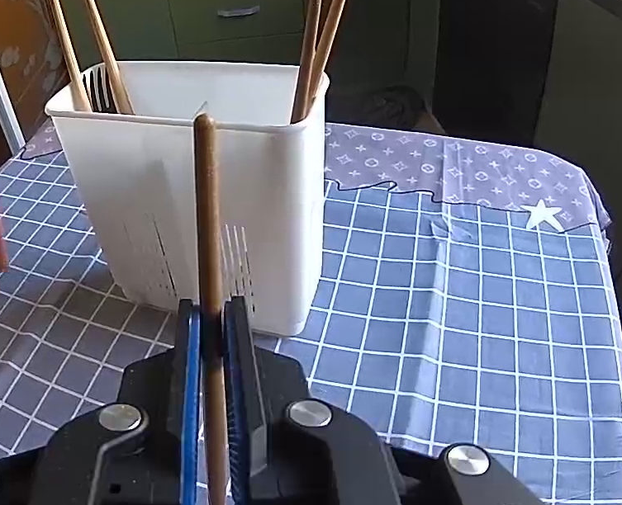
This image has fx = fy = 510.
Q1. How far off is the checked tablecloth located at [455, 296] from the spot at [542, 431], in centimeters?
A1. Approx. 11.6 cm.

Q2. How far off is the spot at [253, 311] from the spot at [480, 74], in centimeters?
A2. Approx. 123.3 cm.

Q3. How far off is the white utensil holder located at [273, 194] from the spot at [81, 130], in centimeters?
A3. Approx. 10.4 cm.

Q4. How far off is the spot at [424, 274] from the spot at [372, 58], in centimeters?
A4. Approx. 167.4 cm.

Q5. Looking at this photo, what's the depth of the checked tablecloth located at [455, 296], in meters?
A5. Approx. 0.349 m.

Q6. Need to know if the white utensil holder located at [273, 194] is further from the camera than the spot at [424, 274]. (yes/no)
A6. No.

